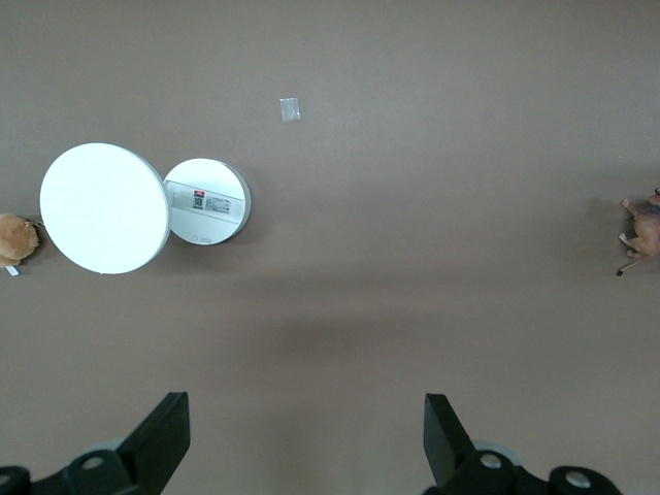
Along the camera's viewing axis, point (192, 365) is 24 inches out.
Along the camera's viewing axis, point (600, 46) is 21 inches out.
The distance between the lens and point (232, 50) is 21 inches.
